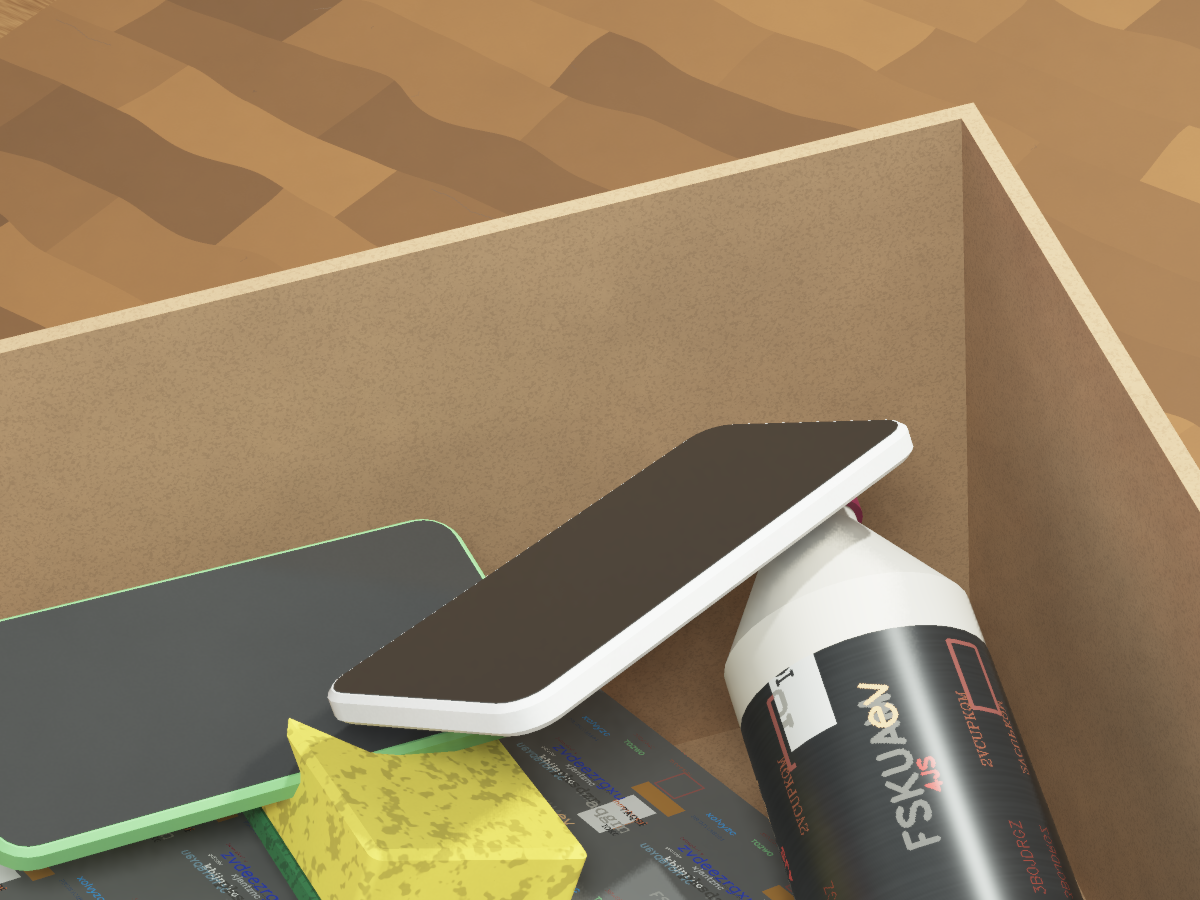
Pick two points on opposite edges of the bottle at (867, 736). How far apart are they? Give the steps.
Actual span ≈ 6.5 cm
Edges: (756, 779), (1001, 686)
Span in the image = √((1001 − 756)² + (779 − 686)²) = 262 px
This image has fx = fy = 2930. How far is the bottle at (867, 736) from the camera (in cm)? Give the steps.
Distance = focal length × actual span ÷ span in the image = 2930 × 6.5 ÷ 262 = 72.7 cm
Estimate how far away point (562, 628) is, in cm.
68.1
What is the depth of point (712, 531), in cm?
71.0
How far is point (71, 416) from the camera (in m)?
0.77
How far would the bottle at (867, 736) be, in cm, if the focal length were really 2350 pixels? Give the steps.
Distance = focal length × actual span ÷ span in the image = 2350 × 6.5 ÷ 262 = 58.3 cm
